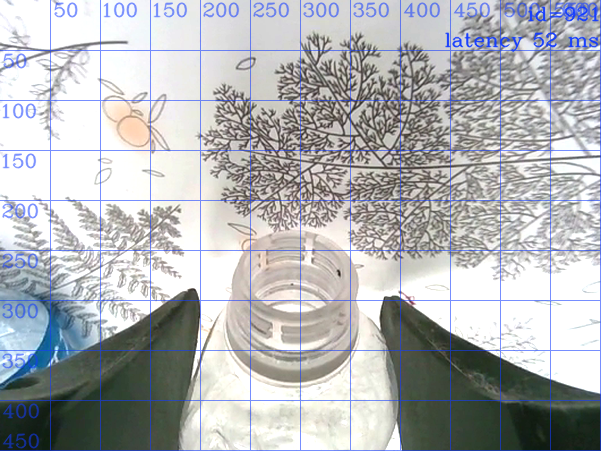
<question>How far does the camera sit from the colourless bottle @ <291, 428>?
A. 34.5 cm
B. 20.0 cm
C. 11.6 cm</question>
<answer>C.</answer>
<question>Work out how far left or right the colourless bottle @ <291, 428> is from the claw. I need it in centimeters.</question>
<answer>Right: 0.1 cm</answer>
